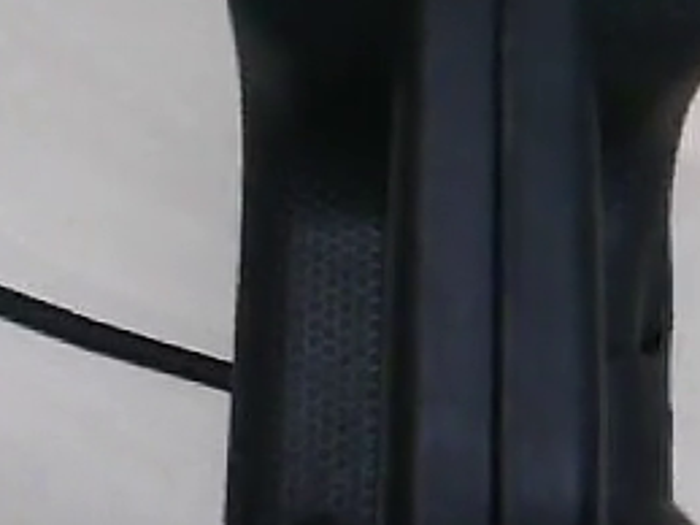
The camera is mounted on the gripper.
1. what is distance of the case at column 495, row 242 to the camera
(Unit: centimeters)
About 12.1 cm
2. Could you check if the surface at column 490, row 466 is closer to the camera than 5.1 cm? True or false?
False
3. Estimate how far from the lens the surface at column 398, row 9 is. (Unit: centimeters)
About 13.2 cm
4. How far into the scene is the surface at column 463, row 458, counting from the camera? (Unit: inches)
About 4.5 in
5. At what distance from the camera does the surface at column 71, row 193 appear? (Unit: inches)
About 14.3 in
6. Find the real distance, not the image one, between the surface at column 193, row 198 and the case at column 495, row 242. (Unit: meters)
About 0.249 m
